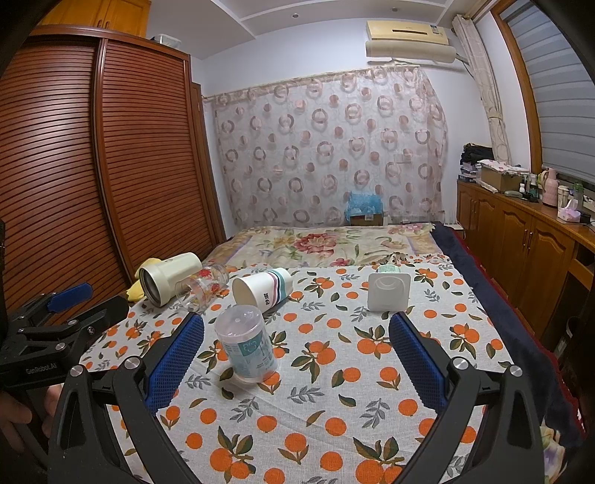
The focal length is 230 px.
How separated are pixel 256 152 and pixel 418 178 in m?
1.617

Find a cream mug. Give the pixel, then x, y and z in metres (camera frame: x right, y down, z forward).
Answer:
(169, 277), at (-0.257, 0.054, 0.413)

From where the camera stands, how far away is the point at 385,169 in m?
1.944

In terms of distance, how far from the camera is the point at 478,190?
1.399 meters

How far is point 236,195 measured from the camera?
7.799 feet

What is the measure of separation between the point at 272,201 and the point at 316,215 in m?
0.479

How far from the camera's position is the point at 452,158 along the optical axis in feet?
5.619

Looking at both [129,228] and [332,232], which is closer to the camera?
[129,228]

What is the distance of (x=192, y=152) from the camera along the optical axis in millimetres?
1265

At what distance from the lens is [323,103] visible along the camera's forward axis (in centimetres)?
183.4

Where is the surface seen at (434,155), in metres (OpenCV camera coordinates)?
(1.287, -0.890, 1.721)

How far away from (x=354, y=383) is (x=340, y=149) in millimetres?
2109

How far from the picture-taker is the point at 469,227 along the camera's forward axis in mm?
1640

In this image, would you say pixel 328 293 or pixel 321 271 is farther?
pixel 321 271

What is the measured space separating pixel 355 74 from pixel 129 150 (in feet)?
6.480

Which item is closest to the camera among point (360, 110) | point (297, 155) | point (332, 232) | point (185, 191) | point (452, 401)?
point (452, 401)

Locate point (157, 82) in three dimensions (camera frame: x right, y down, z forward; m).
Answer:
(-0.787, -0.951, 0.845)

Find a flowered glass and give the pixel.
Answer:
[203,285]

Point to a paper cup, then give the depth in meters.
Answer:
(262, 289), 0.341 meters

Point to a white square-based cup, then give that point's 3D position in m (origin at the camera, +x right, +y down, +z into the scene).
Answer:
(389,292), at (0.137, 0.062, 0.316)

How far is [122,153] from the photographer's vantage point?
2.467 feet
